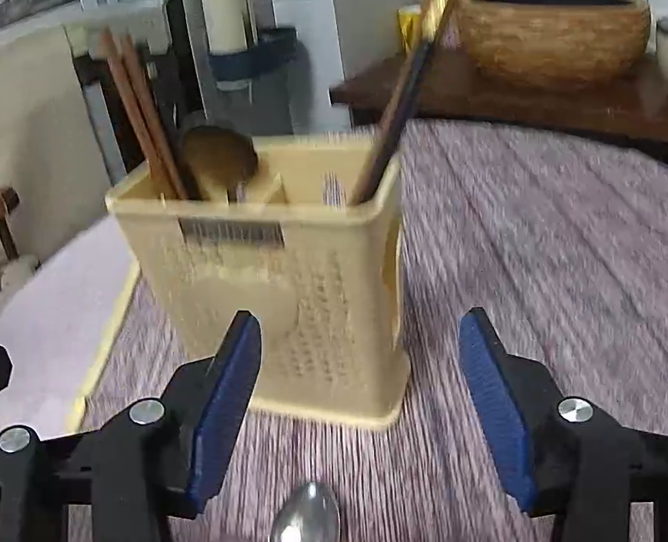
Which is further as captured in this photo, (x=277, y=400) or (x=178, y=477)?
(x=277, y=400)

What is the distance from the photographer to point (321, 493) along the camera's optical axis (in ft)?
0.734

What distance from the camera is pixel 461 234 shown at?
41.4cm

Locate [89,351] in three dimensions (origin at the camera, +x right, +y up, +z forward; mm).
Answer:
(-203, -74, 356)

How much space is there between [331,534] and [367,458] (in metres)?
0.057

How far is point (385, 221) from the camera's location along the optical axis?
196mm

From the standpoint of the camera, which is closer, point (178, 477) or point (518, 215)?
point (178, 477)

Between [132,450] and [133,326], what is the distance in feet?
1.099

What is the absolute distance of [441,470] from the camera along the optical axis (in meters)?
0.242

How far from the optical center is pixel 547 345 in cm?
29.5

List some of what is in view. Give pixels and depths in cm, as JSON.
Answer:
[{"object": "cream perforated utensil holder", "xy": [281, 284], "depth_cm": 21.2}, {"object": "metal spoon", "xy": [304, 528], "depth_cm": 21.0}, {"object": "woven basin", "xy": [554, 31], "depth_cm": 59.3}, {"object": "round purple table", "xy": [589, 255], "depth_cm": 35.8}, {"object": "brown ladle", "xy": [221, 157], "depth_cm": 24.6}]

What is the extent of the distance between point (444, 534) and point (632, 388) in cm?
14.9

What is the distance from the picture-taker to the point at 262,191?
26.2 cm

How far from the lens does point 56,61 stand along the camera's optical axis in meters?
0.828

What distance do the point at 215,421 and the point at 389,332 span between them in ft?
0.518

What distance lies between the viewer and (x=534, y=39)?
0.618 m

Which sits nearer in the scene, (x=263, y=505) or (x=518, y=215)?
(x=263, y=505)

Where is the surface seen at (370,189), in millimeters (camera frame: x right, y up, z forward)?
(17, 38, 218)
